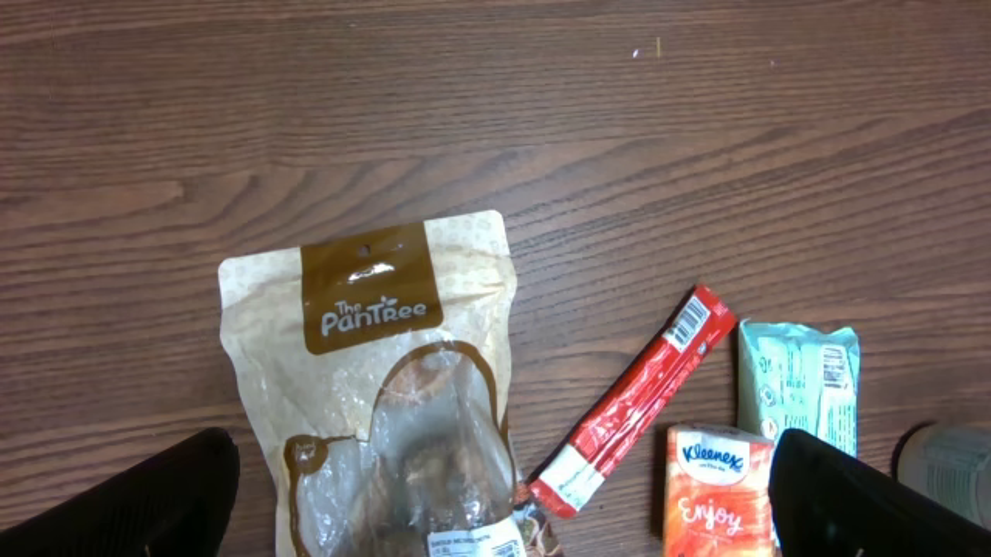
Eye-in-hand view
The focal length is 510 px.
What's the spatial distance between the red stick pack @ column 643, row 393 and the brown snack pouch @ column 372, row 356 (centimeters)?
around 15.4 centimeters

What's the spatial distance between the teal packet @ column 798, row 379 and the orange Kleenex pack @ column 720, row 488 (centimeters)?
around 8.3 centimeters

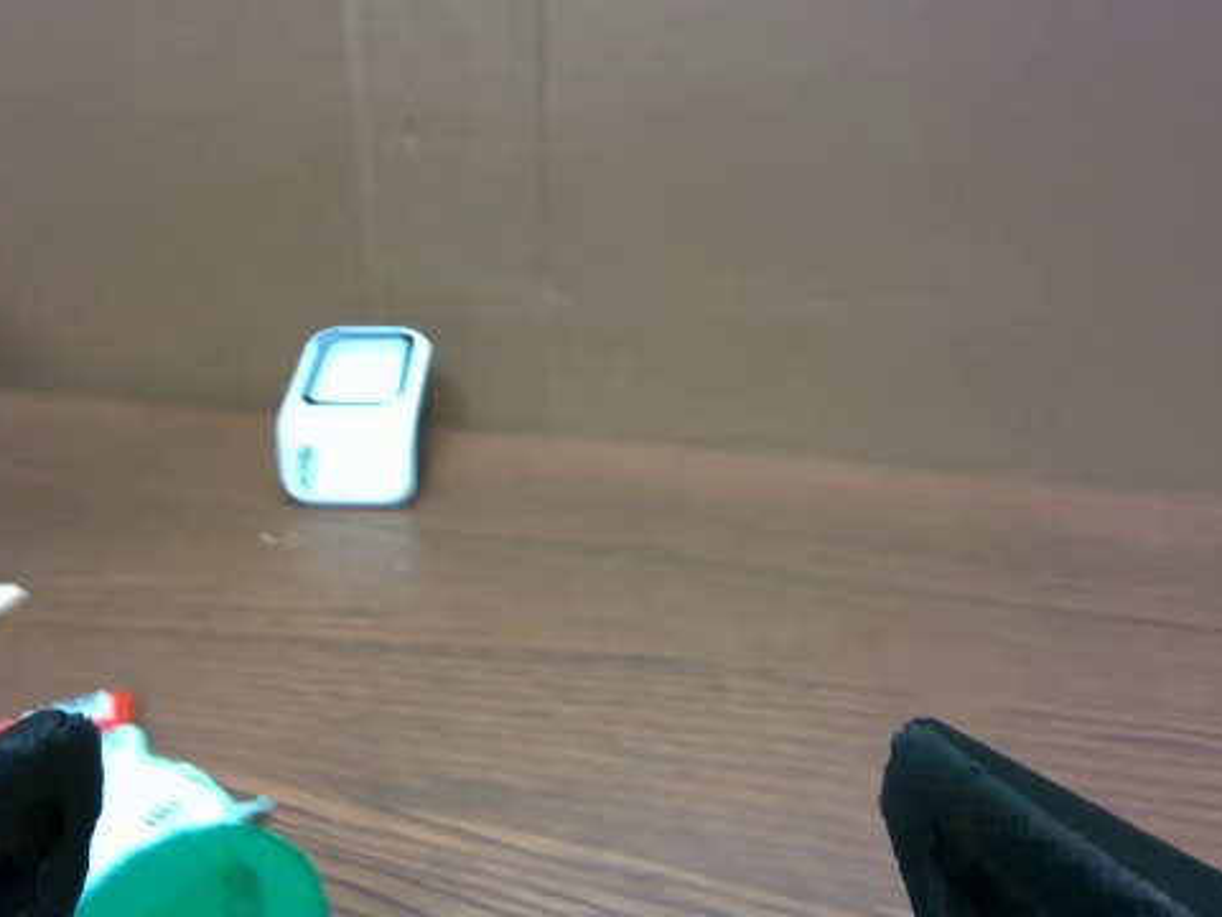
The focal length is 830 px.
What's the spatial distance between the green-lidded jar @ column 197, row 864 and the white barcode scanner @ column 355, row 416 (centimeters)?
around 35.9 centimeters

